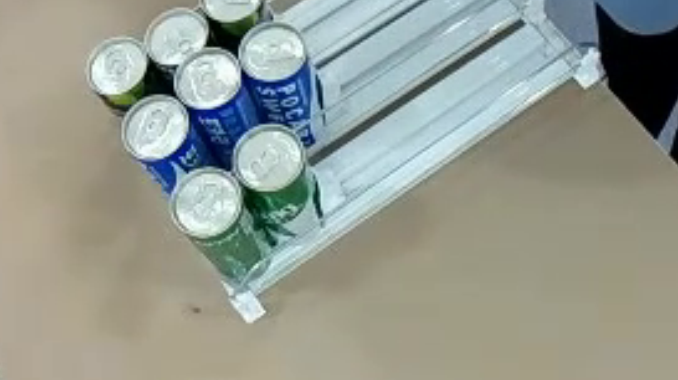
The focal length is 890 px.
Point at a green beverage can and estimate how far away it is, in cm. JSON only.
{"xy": [276, 180], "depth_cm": 62.0}
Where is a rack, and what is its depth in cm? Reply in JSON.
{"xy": [430, 50], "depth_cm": 81.1}
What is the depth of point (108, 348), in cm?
71.4
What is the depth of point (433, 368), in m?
0.71
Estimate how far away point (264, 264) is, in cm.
70.8
